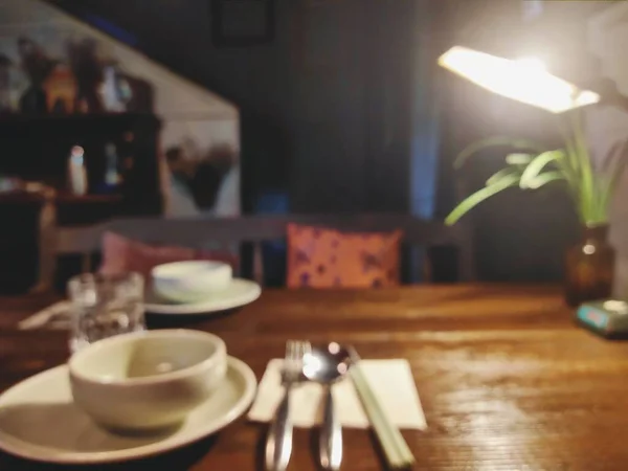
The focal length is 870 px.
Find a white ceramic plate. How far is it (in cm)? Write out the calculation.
Pixel: (210, 304)
Opposite edges: (146, 310), (261, 291)
Span in the image = sqrt((261 - 146)^2 + (310 - 291)^2) = 117 px
Real span: about 13.8 cm
Distance = focal length * real span / span in the image = 870 * 13.8 / 117 = 102.6 cm
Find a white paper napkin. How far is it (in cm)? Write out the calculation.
Pixel: (344, 397)
Opposite edges: (254, 401), (418, 395)
Span in the image = sqrt((418 - 254)^2 + (401 - 395)^2) = 164 px
Real span: about 14.0 cm
Distance = focal length * real span / span in the image = 870 * 14.0 / 164 = 74.3 cm
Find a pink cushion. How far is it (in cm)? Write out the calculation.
Pixel: (149, 255)
Opposite edges: (103, 254), (237, 258)
Span in the image = sqrt((237 - 103)^2 + (258 - 254)^2) = 134 px
Real span: about 22.6 cm
Distance = focal length * real span / span in the image = 870 * 22.6 / 134 = 146.7 cm
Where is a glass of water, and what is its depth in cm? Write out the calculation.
Pixel: (105, 307)
Opposite edges: (71, 327), (142, 285)
Span in the image = sqrt((142 - 71)^2 + (327 - 285)^2) = 82 px
Real span: about 8.9 cm
Distance = focal length * real span / span in the image = 870 * 8.9 / 82 = 94.4 cm
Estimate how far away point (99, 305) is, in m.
0.947
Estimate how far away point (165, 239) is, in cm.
165.0
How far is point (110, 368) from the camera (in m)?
0.717
